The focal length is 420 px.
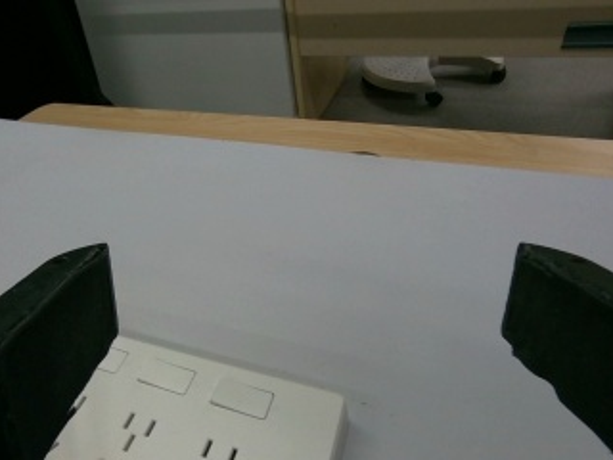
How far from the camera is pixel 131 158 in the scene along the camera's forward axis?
443mm

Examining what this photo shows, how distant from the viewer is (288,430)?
0.624ft

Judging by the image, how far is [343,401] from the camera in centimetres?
20.0

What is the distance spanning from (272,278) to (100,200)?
0.209m

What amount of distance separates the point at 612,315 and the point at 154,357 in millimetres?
210

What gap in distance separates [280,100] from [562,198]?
1.314m

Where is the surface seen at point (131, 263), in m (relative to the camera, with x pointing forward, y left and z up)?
(0.317, 0.138, -0.026)

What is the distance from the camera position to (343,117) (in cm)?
171.5

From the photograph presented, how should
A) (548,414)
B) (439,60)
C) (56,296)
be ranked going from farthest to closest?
(439,60) > (548,414) > (56,296)

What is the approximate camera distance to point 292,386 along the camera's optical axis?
0.206 m

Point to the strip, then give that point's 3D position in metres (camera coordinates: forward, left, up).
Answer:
(211,411), at (0.199, 0.046, -0.088)

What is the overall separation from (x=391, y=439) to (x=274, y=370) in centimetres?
7.1

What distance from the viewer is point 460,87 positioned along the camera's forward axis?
1819mm

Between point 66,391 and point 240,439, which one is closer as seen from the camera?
point 66,391

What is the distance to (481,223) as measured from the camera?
1.046 feet

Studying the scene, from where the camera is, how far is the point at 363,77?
6.487 feet

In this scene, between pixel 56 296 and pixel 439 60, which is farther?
pixel 439 60

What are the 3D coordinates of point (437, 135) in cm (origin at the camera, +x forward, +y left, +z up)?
(45.3, -13.8, 10.0)
